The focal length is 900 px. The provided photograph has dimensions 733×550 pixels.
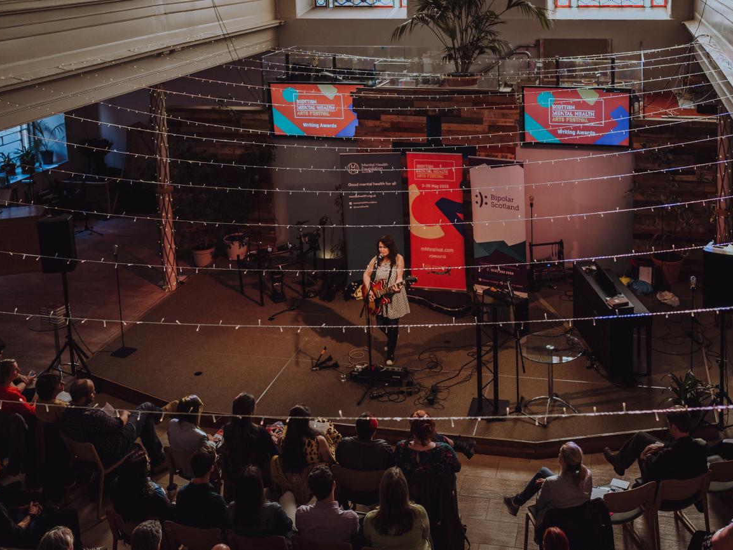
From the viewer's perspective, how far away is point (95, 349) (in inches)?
375

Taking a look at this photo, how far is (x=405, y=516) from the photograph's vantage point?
4898mm

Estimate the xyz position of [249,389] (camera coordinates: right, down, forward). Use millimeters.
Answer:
(-1107, 1083, 8548)

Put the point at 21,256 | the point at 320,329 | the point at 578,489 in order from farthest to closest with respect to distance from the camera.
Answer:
the point at 21,256
the point at 320,329
the point at 578,489

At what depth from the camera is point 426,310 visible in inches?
407

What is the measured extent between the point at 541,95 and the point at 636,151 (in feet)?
4.42

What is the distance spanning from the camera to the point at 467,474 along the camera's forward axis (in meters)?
7.09

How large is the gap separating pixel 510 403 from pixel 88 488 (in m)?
3.62

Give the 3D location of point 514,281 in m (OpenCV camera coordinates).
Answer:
(1.51, 0.06, 9.26)

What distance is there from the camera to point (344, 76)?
11708 millimetres

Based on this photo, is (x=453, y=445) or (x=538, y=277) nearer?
(x=453, y=445)

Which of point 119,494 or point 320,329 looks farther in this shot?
point 320,329

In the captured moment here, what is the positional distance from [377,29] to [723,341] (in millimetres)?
8589

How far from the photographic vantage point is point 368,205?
1063 cm

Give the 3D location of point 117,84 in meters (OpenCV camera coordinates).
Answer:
(-2.53, -1.94, 9.18)

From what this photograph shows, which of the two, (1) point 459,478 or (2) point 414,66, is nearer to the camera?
(1) point 459,478

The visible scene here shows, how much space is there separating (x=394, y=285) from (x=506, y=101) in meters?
3.29

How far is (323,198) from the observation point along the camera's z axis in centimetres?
1200

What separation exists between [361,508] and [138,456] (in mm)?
1614

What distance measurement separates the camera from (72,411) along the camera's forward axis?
6.36 m

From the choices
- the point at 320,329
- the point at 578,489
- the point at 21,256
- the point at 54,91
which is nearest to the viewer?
the point at 578,489

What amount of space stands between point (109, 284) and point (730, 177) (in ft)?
24.9

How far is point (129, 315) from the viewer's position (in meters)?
10.4
